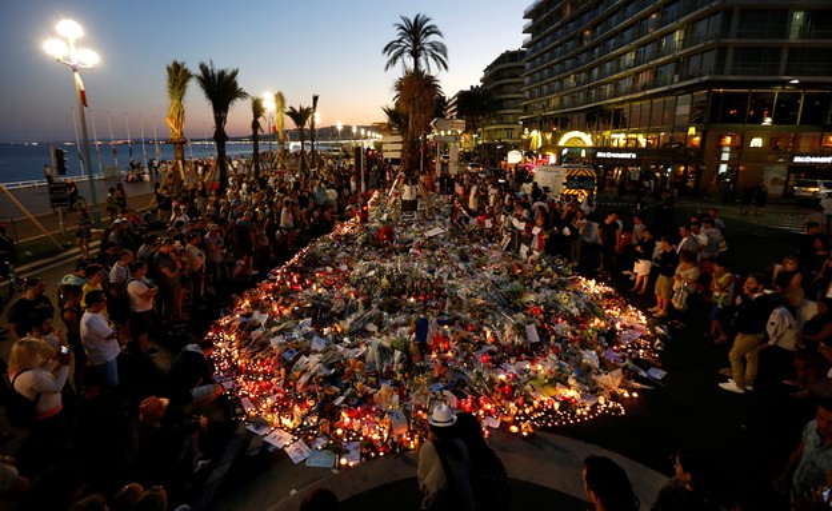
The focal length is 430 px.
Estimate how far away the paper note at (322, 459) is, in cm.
521.9
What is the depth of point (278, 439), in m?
5.609
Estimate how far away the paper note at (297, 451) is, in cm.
535.9
